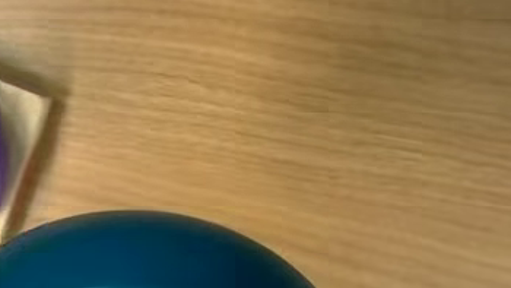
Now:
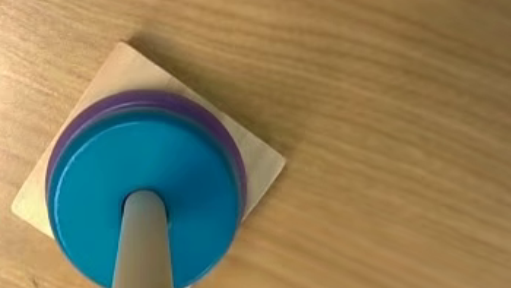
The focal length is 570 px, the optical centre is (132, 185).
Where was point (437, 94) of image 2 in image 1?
[198, 27]
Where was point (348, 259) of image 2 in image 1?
[160, 204]
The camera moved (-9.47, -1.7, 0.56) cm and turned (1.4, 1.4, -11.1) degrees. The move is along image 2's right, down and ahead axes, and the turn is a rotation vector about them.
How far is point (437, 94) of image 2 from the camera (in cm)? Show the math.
Same point in image 1: (198, 27)
Lens distortion: small
With the camera's turn undone = (198, 27) rotated by (-1.4, -1.4, 11.1) degrees = (211, 56)
Shift in x = 211 - 437 = -226 px
Pixels from centre = 211 - 132 = 79 px
Depth = (focal length × move right - pixels from centre × move ahead) / shift = (570 × (-9.47) - 79 × 0.56) / (-226) = (-5397.9 - 44.24) / (-226) = -5442.14 / (-226) = 24.1 cm
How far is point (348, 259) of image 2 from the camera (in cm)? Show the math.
Same point in image 1: (160, 204)
Lens distortion: small
With the camera's turn undone = (160, 204) rotated by (-1.4, -1.4, 11.1) degrees = (141, 222)
Shift in x = 141 - 348 = -207 px
Pixels from centre = 141 - 132 = 9 px
Depth = (focal length × move right - pixels from centre × move ahead) / shift = (570 × (-9.47) - 9 × 0.56) / (-207) = (-5397.9 - 5.04) / (-207) = -5402.94 / (-207) = 26.1 cm
